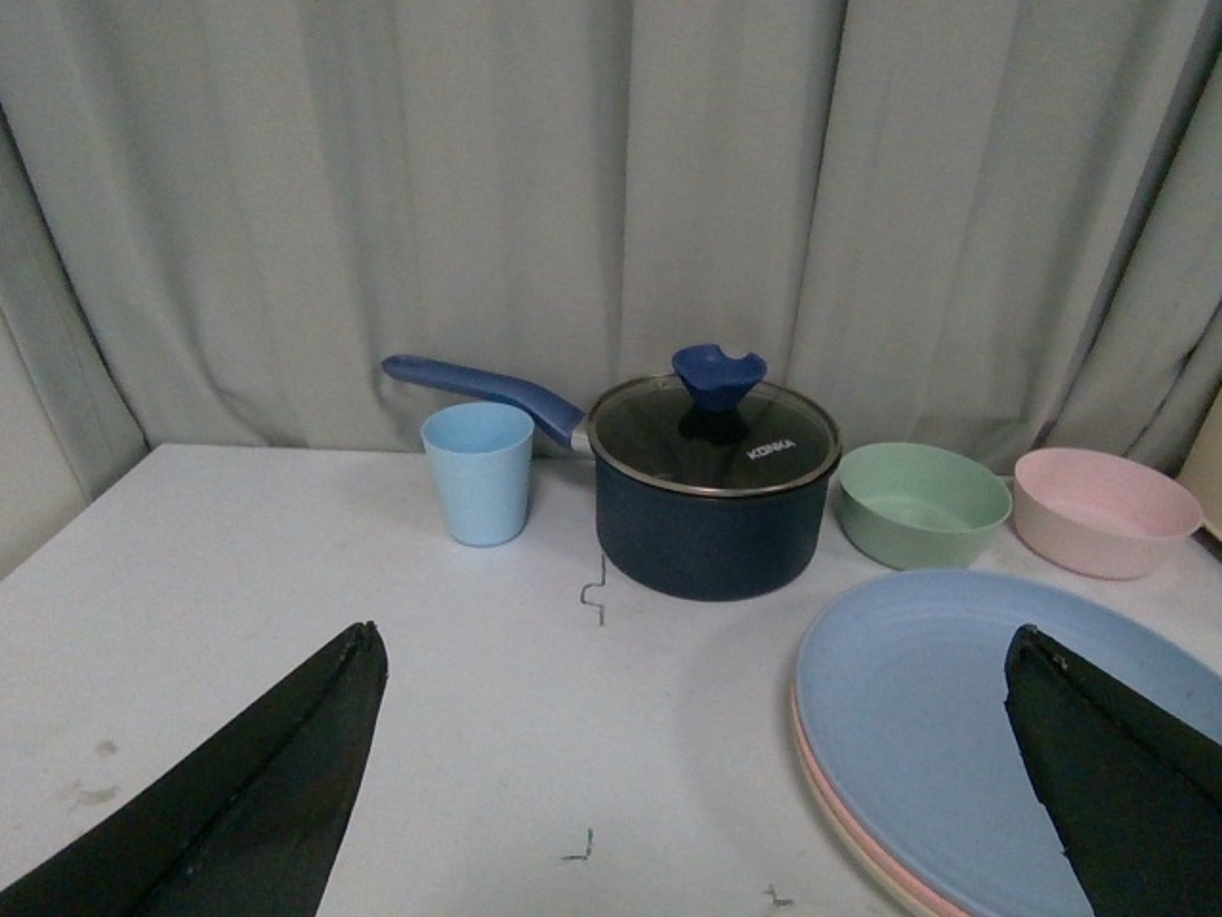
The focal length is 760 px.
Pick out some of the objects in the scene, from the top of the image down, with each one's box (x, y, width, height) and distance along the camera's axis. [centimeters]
- gray curtain: [0, 0, 1222, 472], 52.4 cm
- dark blue saucepan: [382, 344, 460, 256], 49.5 cm
- light blue cup: [420, 401, 115, 145], 56.1 cm
- green bowl: [836, 443, 176, 126], 59.8 cm
- pink bowl: [1014, 449, 189, 130], 59.6 cm
- pink plate: [790, 695, 180, 222], 31.7 cm

